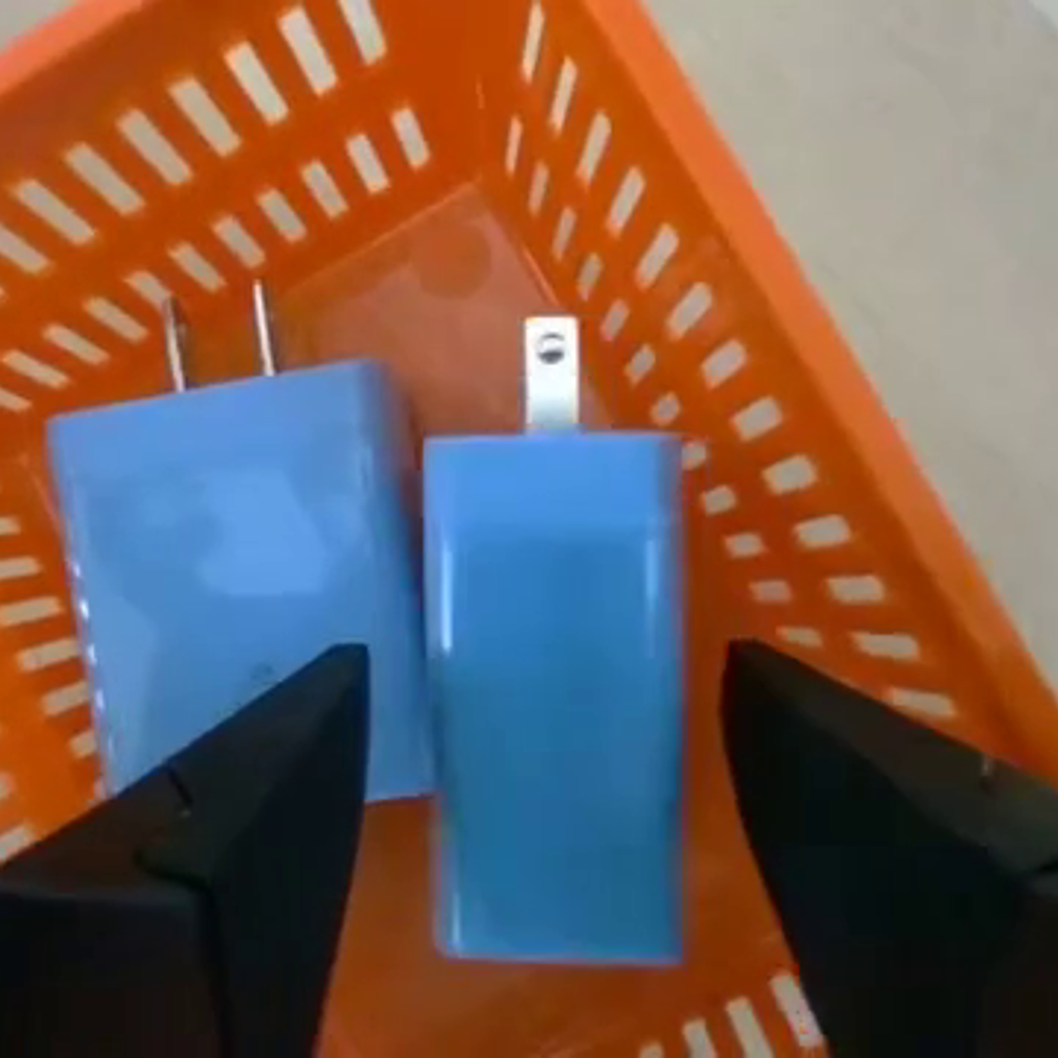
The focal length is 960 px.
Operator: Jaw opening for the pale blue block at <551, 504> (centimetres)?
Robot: Maybe 2.4 cm.
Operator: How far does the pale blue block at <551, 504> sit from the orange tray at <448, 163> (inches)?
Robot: That's roughly 2.7 in.
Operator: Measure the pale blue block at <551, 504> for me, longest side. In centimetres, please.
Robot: It's about 5.2 cm long.
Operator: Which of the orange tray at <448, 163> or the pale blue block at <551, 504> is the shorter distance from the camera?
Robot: The pale blue block is closer to the camera.
